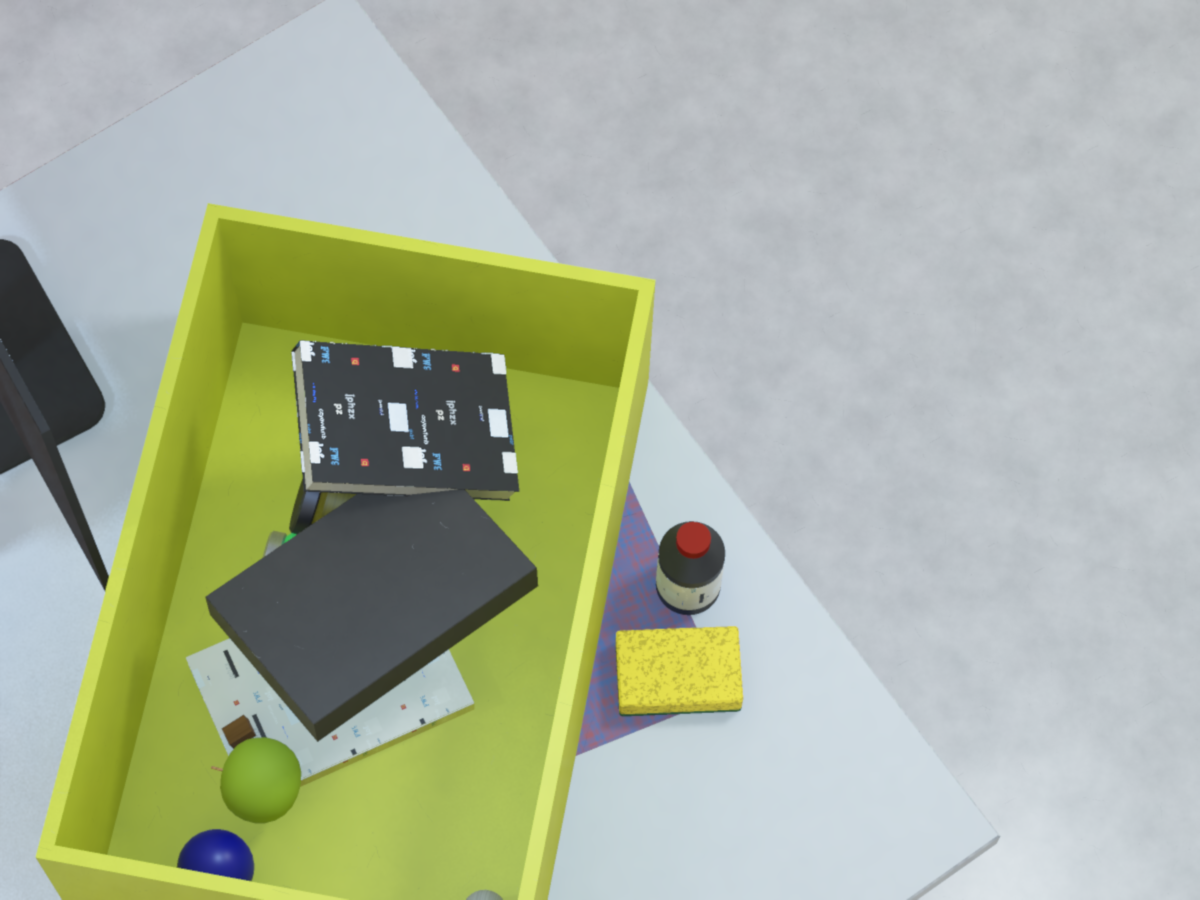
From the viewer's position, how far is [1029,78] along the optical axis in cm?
373.5

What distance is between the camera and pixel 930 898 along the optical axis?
3333 mm

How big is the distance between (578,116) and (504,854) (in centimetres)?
132.3

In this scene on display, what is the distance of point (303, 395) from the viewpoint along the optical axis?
256.2 cm

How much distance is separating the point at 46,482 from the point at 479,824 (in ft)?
1.598

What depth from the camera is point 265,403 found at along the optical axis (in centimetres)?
279.4

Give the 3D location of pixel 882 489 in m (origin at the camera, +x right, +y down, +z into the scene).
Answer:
(0.332, 0.046, 3.520)

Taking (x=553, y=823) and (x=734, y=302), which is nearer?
(x=553, y=823)

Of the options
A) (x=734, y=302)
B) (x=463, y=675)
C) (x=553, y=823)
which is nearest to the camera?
(x=553, y=823)

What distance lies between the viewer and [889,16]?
3.767 m

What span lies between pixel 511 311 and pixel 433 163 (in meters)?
0.268

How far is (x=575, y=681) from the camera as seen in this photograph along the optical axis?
8.090ft

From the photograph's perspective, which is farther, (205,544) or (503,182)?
(503,182)

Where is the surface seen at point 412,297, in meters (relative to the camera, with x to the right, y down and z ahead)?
(-0.169, -0.138, 2.704)

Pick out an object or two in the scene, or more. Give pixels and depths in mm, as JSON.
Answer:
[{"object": "sponge", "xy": [679, 671], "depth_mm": 2669}, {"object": "bottle", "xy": [690, 567], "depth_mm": 2635}]

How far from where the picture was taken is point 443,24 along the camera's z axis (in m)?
3.754

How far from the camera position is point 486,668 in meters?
2.697

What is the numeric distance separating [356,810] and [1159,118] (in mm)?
1584
